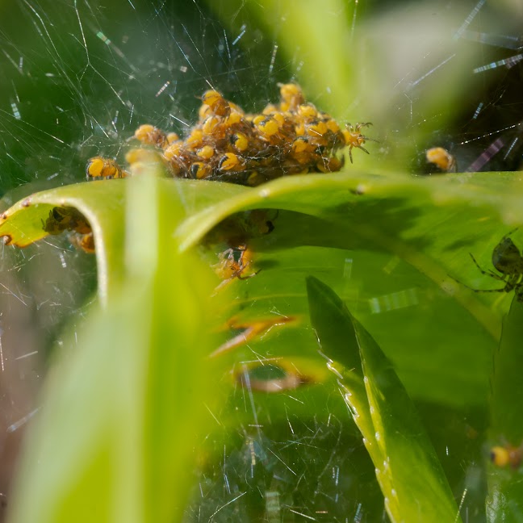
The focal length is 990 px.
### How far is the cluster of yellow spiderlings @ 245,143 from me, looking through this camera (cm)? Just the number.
5.6

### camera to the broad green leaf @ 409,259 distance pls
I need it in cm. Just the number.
4.9

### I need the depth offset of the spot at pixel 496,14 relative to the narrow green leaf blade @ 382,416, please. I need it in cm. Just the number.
3.2

